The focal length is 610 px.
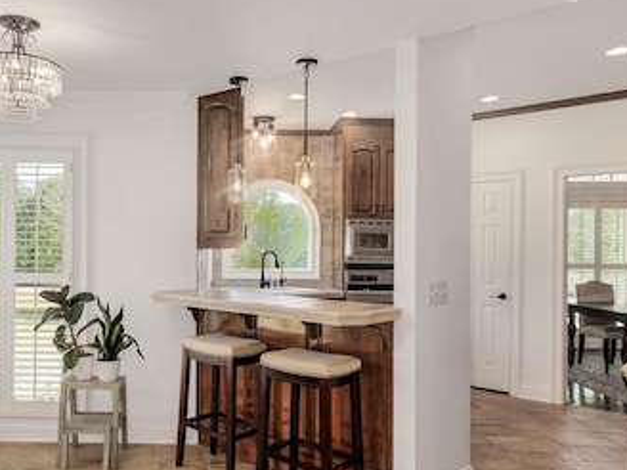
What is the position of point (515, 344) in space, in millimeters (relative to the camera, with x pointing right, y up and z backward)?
(1837, -1032, -5852)

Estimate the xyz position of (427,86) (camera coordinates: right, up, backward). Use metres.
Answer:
(0.57, 0.76, -3.31)

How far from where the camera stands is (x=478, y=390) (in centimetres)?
606

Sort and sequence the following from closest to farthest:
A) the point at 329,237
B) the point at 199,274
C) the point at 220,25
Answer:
the point at 220,25 < the point at 199,274 < the point at 329,237

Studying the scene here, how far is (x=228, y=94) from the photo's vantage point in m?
4.24

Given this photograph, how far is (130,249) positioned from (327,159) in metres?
2.82

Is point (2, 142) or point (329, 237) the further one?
point (329, 237)

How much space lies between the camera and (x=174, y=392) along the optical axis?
4290 millimetres

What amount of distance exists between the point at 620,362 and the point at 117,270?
6626 millimetres

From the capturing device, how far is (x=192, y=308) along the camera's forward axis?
4145 mm

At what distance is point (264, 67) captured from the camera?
382cm

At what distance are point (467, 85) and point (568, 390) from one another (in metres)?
3.69

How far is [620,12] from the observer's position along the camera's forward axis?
3.71 meters

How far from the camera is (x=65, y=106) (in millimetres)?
4255

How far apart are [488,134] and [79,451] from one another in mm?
4606

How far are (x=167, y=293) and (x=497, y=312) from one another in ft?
11.0

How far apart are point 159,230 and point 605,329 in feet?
16.5

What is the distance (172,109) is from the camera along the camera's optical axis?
4.39m

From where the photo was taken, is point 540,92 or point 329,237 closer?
point 540,92

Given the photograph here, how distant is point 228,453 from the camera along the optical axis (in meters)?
3.41

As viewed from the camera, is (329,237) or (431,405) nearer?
(431,405)

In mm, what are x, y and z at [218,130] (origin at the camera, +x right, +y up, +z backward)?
(-677, 725, -4264)

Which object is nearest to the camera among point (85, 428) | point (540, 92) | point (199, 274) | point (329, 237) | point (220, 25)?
point (220, 25)
